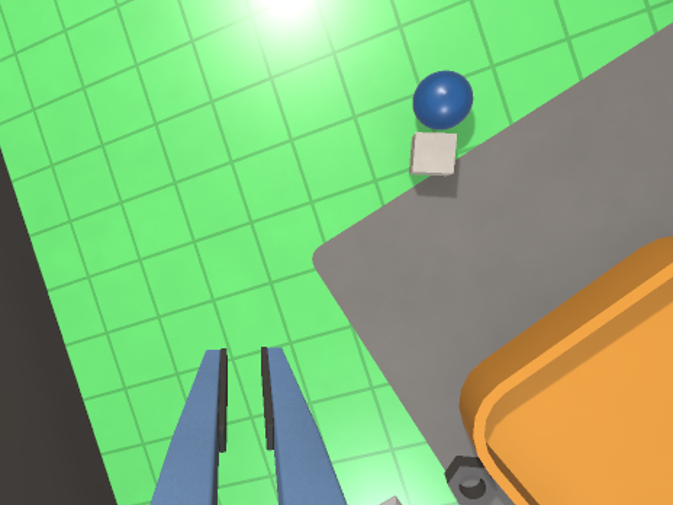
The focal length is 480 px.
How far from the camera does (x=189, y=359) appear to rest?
42.6 centimetres

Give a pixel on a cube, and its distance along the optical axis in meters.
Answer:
(432, 154), 0.372 meters

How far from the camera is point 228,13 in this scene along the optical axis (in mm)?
396

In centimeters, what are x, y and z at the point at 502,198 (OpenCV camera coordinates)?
(12.5, -4.3, 40.1)

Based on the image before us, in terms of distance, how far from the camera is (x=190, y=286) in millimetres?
419

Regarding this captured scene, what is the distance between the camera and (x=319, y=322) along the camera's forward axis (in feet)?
1.369

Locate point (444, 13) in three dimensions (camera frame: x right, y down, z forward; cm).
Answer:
(8.1, -18.7, 39.0)

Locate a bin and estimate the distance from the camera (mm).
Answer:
[654, 433], 410 mm

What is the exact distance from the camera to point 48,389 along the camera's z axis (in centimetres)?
43.4

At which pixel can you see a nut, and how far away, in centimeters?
(475, 492), 41.5 centimeters

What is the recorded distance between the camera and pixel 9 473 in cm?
36.4

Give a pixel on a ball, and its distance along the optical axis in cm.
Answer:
[443,100], 35.5 cm

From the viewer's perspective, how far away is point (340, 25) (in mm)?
394

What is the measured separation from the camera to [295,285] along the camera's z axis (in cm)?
41.5
